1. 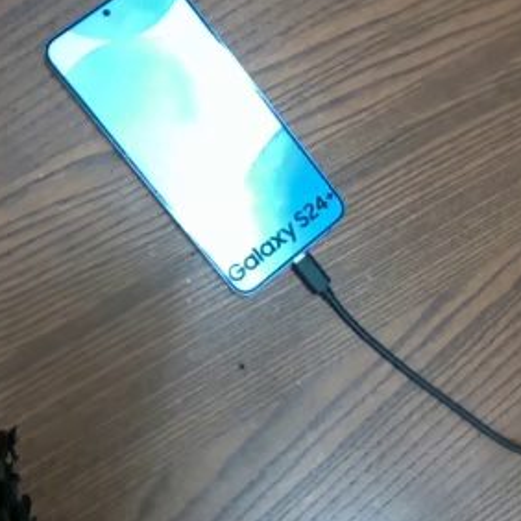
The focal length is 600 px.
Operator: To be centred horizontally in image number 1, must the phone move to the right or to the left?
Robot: right
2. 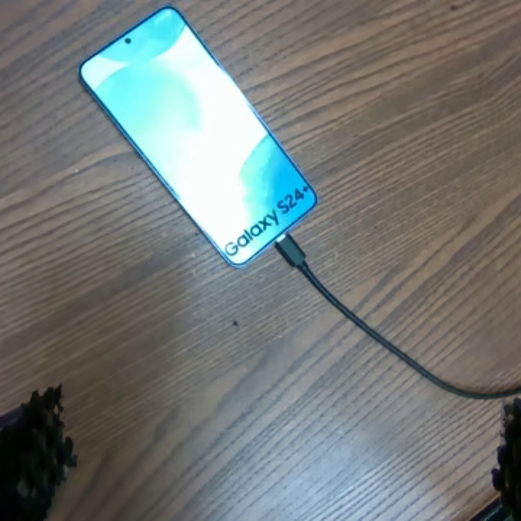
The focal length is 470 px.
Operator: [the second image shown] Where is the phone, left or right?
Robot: left
